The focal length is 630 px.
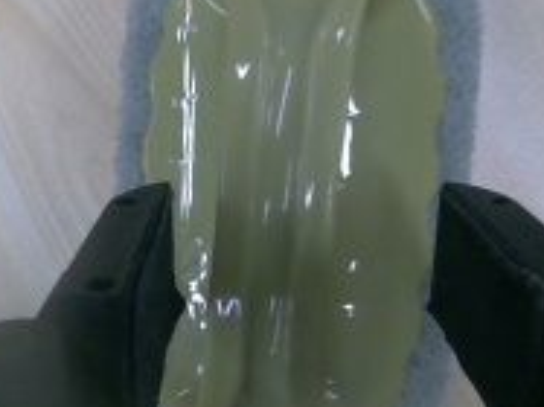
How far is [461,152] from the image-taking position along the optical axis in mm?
156

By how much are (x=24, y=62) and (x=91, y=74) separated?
1.9 centimetres

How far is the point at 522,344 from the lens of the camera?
7.6 centimetres

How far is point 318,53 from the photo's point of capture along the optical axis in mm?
99

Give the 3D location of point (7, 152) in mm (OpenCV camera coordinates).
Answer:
(-71, -14, 167)

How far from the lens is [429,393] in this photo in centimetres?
16.5

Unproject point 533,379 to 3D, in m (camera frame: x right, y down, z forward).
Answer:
(0.030, 0.020, 0.074)

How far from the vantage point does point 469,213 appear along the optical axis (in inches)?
3.60

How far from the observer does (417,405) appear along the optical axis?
165mm

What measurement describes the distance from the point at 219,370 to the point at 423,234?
4.5 centimetres

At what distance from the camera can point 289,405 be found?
0.386 ft

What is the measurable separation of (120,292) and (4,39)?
0.389ft

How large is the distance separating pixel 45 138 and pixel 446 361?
12.0 cm

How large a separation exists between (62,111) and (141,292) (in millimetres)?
101

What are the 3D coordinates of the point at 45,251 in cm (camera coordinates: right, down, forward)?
(-6.1, 1.3, 16.9)

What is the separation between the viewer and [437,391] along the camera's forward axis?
16.5 centimetres

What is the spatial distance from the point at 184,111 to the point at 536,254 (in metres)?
0.064

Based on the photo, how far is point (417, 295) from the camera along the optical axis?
118 millimetres
